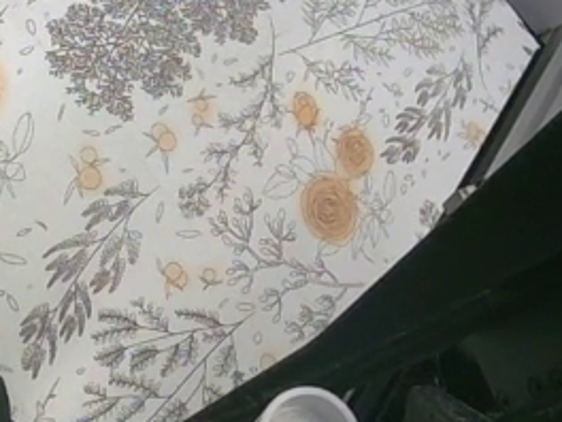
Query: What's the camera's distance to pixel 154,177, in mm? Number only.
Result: 412
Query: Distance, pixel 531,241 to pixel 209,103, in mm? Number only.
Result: 314
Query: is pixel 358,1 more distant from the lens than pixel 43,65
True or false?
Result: True.
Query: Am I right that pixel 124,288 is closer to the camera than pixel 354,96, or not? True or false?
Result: True.
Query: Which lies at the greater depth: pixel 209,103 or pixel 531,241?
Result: pixel 209,103
